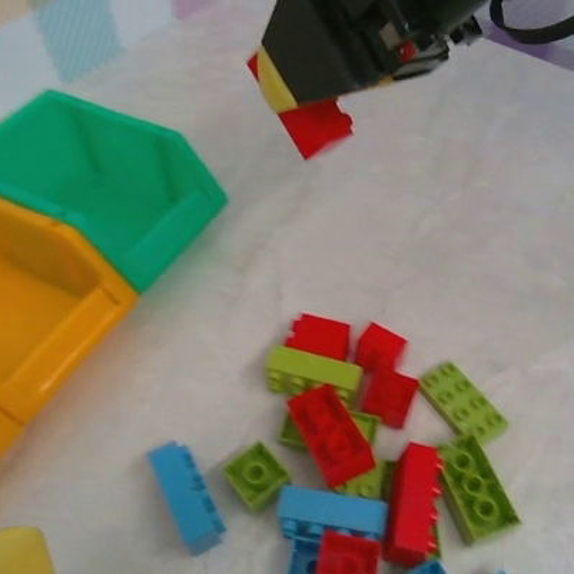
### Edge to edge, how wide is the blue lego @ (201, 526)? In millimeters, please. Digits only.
24

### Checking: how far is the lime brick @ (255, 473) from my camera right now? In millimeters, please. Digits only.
356

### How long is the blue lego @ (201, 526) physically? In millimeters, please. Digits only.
68

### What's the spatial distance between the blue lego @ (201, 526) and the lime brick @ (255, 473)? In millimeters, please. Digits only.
49

